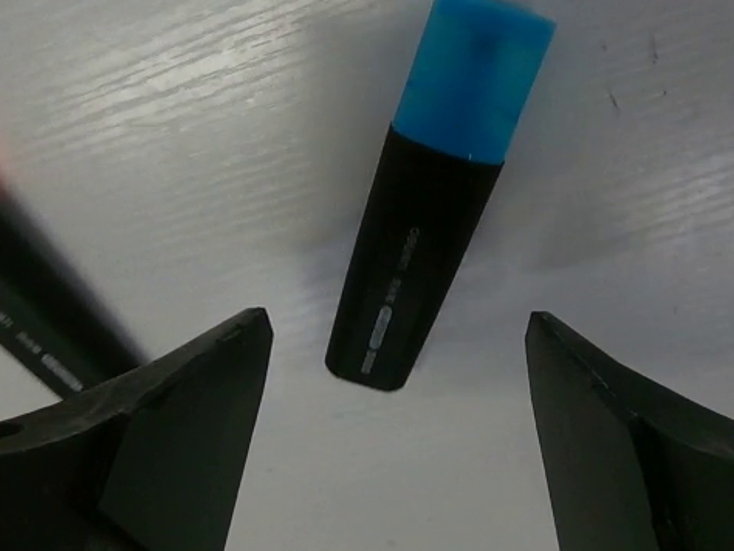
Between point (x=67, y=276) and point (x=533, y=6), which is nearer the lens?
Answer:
point (x=533, y=6)
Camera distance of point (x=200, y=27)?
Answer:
5.6 inches
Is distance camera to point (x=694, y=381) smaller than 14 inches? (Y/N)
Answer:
Y
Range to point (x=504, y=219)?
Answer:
6.1 inches
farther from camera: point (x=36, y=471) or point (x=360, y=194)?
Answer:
point (x=360, y=194)
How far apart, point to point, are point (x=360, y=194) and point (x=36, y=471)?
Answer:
4.1 inches
